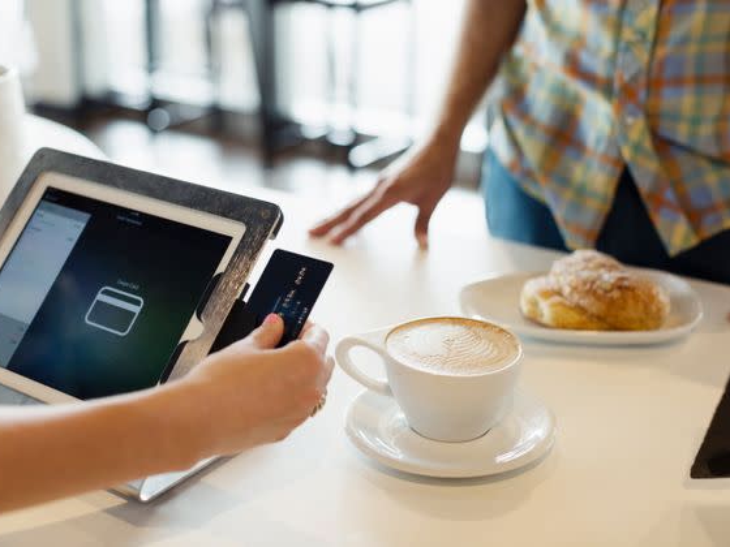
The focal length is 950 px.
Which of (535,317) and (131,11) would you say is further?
(131,11)

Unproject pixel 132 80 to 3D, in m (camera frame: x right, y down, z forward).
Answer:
(-1.19, -0.99, 4.84)

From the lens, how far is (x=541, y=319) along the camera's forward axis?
1044 millimetres

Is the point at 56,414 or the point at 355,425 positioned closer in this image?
the point at 56,414

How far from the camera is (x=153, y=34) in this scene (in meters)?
4.37

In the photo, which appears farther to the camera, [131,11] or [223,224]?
[131,11]

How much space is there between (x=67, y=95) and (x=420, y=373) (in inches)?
166

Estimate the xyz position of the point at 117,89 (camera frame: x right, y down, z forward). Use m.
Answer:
(-1.24, -0.93, 4.77)

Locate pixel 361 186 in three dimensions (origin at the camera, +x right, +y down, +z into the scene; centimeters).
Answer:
(-1, -36, 390)

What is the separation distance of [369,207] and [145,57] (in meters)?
3.74

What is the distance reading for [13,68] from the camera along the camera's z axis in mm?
1068

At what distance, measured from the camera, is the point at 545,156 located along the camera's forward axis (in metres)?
1.38

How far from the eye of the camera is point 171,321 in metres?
0.79

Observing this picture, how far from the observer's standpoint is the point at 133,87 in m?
4.81

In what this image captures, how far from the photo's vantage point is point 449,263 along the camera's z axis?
4.02 feet

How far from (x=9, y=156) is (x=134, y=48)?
13.1 ft

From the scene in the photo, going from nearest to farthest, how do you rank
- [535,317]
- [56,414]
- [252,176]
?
1. [56,414]
2. [535,317]
3. [252,176]

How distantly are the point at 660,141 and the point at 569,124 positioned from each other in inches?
5.5

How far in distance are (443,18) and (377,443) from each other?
341 cm

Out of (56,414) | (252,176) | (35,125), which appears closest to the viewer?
(56,414)

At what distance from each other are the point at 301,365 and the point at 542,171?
78cm

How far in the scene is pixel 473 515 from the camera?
0.74 m

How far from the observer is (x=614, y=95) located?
50.2 inches
